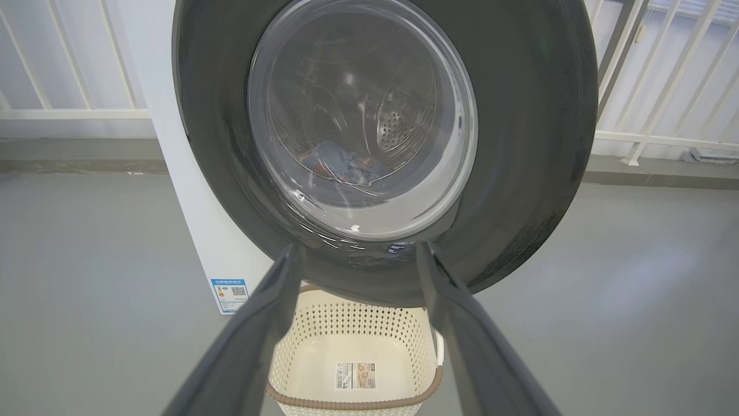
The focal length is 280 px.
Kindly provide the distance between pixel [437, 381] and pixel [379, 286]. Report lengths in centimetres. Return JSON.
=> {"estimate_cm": 17.0}
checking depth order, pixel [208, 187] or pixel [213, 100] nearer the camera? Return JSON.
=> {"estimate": "pixel [213, 100]"}
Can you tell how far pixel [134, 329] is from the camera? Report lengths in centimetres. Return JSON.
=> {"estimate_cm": 57.2}
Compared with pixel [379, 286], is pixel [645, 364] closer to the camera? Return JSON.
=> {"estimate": false}
